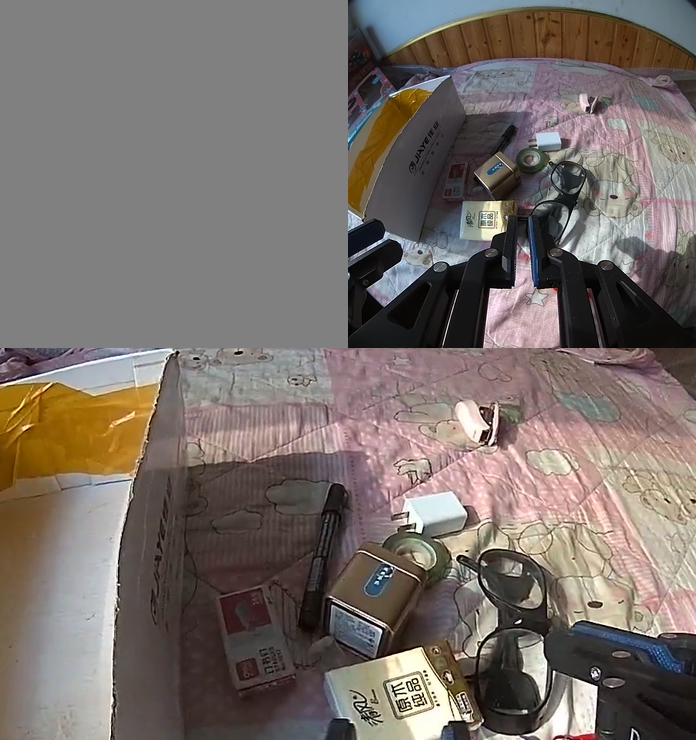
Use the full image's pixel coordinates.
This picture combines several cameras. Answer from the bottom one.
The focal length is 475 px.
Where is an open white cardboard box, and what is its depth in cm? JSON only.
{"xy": [150, 628], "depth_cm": 20.4}
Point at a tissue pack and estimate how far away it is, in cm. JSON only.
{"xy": [397, 699], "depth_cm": 25.4}
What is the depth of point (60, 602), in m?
0.284
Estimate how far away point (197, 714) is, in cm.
26.3
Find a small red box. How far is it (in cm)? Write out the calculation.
Pixel: (254, 645)
Edge pixels: (222, 646), (284, 632)
Size in the image = √((284 - 222)² + (646 - 632)²) = 64 px
Actual size ≈ 3.9 cm
Distance = focal length × actual size / size in the image = 475 × 3.9 / 64 = 28.9 cm
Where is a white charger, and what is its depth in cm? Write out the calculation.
Pixel: (435, 516)
Edge pixels: (406, 520), (466, 509)
Size in the image = √((466 - 406)² + (520 - 509)²) = 61 px
Actual size ≈ 5.0 cm
Distance = focal length × actual size / size in the image = 475 × 5.0 / 61 = 38.9 cm
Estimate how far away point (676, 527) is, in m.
0.453
